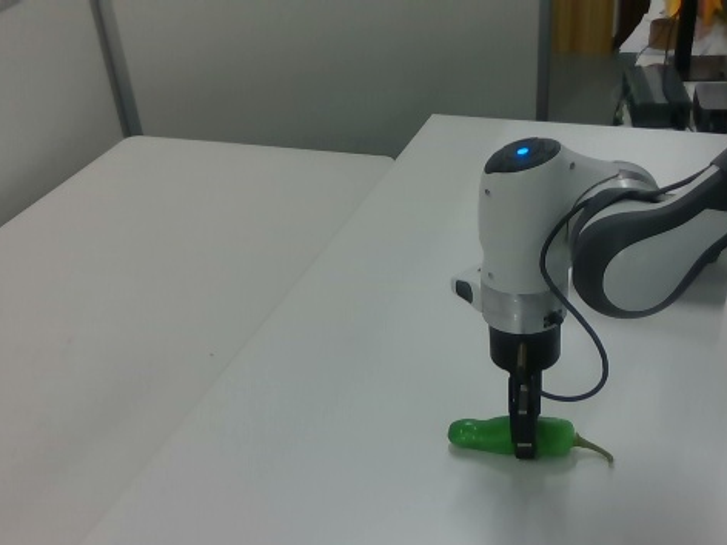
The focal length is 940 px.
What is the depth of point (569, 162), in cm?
86.1
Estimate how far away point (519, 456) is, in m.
1.052
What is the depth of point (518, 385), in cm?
98.7
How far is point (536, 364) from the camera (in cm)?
97.0
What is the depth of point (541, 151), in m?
0.858
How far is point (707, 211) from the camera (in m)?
0.782
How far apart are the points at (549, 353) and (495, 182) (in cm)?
20.0
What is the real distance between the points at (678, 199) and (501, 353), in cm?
25.4
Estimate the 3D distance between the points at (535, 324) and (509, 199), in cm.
13.7
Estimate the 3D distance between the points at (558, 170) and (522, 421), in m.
0.267
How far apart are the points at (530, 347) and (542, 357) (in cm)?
2.1
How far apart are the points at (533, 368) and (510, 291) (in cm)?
9.8
